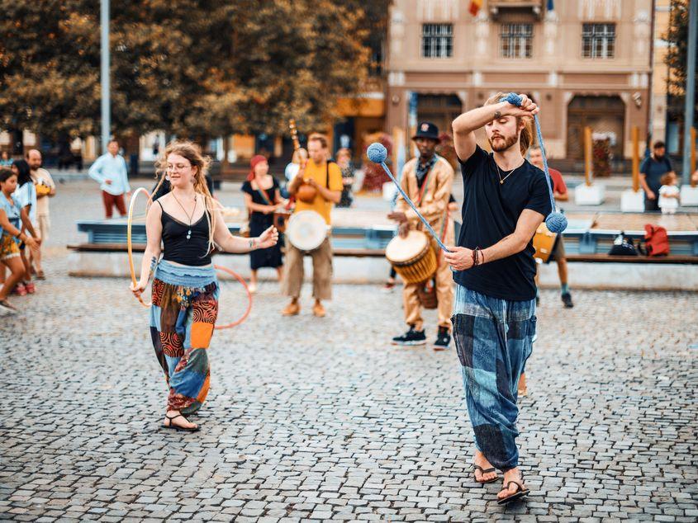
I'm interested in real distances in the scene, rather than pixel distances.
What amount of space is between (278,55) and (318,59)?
2.66 meters

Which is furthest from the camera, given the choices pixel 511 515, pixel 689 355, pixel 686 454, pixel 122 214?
pixel 122 214

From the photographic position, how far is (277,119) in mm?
38375

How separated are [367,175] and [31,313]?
734 inches

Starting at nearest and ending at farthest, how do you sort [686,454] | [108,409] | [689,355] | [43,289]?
[686,454]
[108,409]
[689,355]
[43,289]

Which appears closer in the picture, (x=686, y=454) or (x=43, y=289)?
(x=686, y=454)

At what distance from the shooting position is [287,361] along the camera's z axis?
851 centimetres

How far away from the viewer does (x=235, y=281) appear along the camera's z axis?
44.1 ft

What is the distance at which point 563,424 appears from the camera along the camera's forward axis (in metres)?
6.48

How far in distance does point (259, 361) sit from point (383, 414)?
203 cm

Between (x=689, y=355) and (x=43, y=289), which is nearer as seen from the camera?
(x=689, y=355)

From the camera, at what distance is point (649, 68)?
4725cm

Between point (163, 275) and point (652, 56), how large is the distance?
44.8 metres

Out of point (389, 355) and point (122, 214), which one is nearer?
point (389, 355)

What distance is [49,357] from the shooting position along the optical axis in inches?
338

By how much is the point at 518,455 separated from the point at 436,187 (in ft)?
13.1

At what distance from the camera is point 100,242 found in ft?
46.7

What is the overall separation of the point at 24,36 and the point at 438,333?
28.6 m

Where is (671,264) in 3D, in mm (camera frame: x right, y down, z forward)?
(4167, 37, 12766)

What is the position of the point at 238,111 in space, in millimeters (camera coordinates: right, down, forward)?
(-4119, -5578, 36719)

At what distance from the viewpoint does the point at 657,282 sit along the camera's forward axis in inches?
503

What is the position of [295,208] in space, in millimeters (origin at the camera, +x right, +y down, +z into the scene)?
(-612, -607, 11250)

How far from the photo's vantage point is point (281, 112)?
38.2 m
